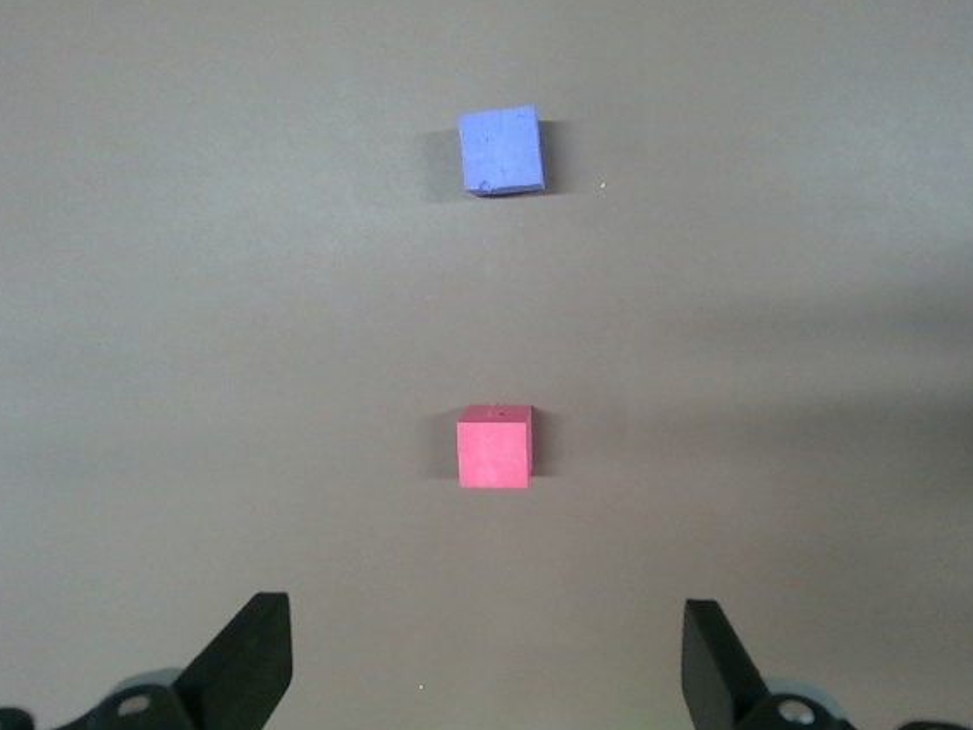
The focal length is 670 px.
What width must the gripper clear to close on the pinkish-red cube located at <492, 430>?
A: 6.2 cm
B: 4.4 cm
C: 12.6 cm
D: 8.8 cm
A

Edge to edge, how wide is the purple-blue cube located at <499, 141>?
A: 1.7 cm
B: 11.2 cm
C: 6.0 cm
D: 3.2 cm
C

